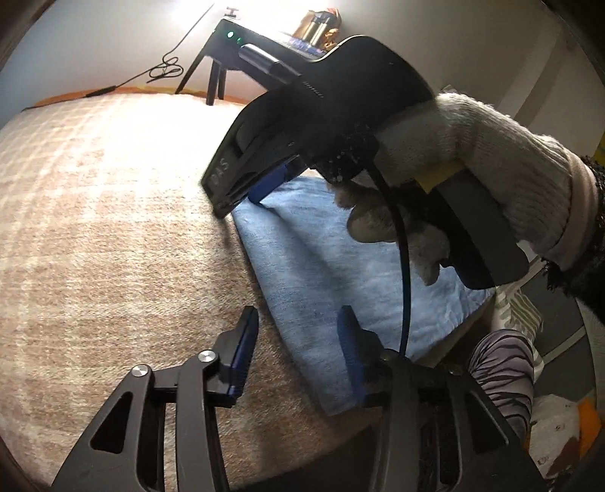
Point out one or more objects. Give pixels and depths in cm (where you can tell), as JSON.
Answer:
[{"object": "black tripod", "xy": [216, 83]}, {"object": "pants", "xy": [329, 273]}, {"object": "bed", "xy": [114, 227], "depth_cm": 12.7}]

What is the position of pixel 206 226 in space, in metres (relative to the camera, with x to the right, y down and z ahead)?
(-0.072, -0.020, 0.169)

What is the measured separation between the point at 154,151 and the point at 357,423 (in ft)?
1.00

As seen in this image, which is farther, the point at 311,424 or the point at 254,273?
the point at 254,273

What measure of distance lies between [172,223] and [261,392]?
0.430 ft

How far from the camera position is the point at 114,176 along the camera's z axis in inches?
6.01

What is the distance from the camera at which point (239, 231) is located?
7.01 inches

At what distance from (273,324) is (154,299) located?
0.253 feet

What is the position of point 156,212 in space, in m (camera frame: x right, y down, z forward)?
(-0.111, -0.030, 0.154)

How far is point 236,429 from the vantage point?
0.302 feet

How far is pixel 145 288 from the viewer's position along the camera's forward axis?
0.379 feet

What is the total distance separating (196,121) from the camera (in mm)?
284

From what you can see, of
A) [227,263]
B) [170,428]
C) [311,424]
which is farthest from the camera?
[227,263]

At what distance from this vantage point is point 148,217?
14.8 cm

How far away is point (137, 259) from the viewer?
0.406 ft

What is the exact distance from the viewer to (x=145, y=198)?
0.16 meters

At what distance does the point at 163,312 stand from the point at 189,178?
5.31 inches
